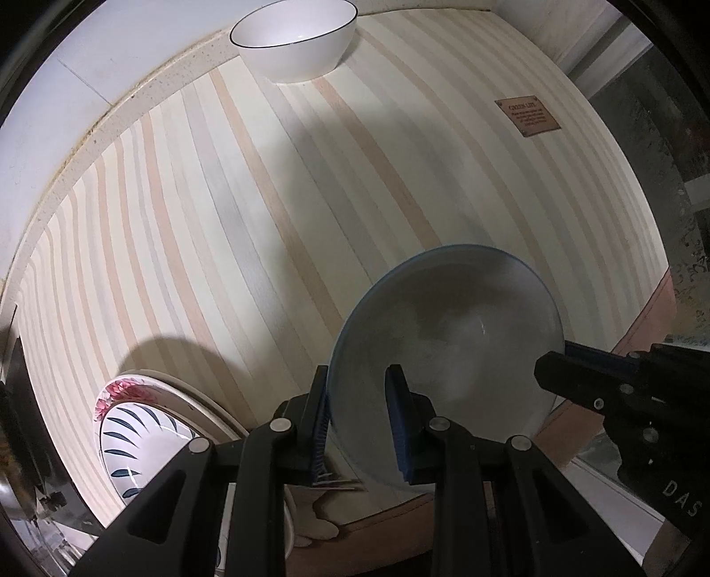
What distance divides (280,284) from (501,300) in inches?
5.43

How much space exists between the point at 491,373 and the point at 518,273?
5.9 centimetres

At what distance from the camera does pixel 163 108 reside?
0.596 ft

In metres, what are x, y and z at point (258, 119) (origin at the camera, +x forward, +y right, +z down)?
(0.182, -0.083, -0.153)

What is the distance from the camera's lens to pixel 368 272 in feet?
0.590

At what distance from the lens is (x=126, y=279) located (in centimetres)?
17.7

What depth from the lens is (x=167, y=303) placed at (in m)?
0.178

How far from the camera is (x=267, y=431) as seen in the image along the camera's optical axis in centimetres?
7.1

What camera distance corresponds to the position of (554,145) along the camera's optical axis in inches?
7.29

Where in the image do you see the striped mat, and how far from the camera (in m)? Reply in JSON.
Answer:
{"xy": [221, 221], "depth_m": 0.180}

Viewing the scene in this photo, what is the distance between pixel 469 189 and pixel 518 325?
0.111 meters

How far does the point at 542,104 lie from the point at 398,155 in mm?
203

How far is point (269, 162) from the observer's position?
18.1cm

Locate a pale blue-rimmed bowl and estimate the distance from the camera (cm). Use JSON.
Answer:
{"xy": [452, 350], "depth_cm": 14.5}

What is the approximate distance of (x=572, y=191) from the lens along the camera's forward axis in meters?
0.184

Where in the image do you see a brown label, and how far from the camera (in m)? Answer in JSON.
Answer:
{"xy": [527, 116], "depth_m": 0.186}

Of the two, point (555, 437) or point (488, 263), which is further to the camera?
point (555, 437)

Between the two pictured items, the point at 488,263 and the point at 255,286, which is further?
the point at 255,286

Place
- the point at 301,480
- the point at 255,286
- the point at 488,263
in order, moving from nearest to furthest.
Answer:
the point at 301,480 < the point at 488,263 < the point at 255,286

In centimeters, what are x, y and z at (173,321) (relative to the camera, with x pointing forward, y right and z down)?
(17.7, -14.3, 1.7)
